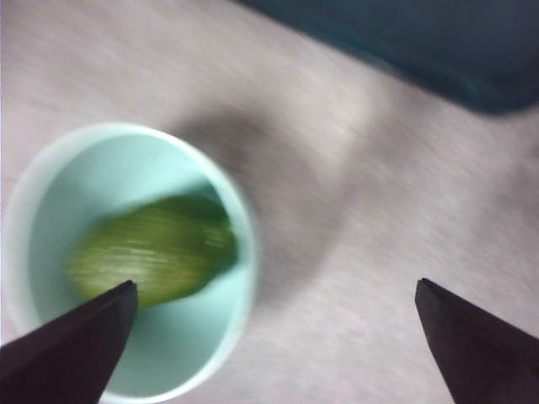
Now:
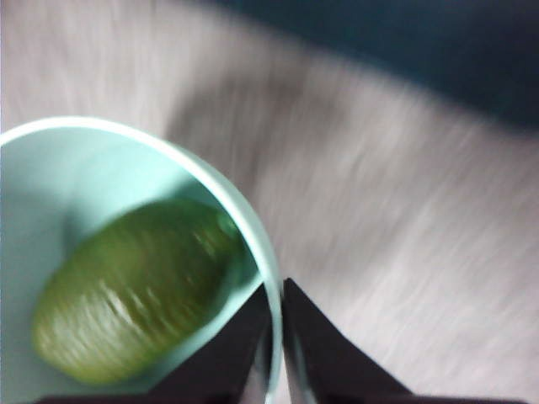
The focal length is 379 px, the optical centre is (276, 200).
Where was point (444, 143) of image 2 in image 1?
[431, 118]
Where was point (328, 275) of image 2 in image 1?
[322, 228]
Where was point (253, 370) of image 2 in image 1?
on the gripper
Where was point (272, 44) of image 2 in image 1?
[298, 26]
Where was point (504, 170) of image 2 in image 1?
[478, 143]
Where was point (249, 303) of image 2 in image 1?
on the gripper
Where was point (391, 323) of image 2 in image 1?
[373, 274]
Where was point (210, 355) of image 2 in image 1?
on the gripper
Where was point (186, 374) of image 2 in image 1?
on the gripper
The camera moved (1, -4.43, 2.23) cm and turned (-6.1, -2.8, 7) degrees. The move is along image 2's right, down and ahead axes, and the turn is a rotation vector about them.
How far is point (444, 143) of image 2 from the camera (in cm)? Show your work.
Match in image 1: (431, 118)
Lens distortion: small
With the camera's turn undone = (431, 118) rotated by (6.1, 2.8, -7) degrees = (444, 52)
Parallax in y = 52 - 143 = -91 px
Pixels from centre = 52 - 200 = -148 px
Depth = (focal length · move down - pixels from centre · move ahead) / parallax = (379 · (-4.43) - (-148) · 2.23) / (-91) = (-1678.97 - (-330.04)) / (-91) = -1348.93 / (-91) = 14.8 cm
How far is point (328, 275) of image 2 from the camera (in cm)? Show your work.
Match in image 1: (322, 228)
Lens distortion: small
With the camera's turn undone = (322, 228) rotated by (6.1, 2.8, -7) degrees = (341, 181)
Parallax in y = 181 - 275 = -94 px
Pixels from centre = 181 - 200 = -19 px
Depth = (focal length · move down - pixels from centre · move ahead) / parallax = (379 · (-4.43) - (-19) · 2.23) / (-94) = (-1678.97 - (-42.37)) / (-94) = -1636.6 / (-94) = 17.4 cm
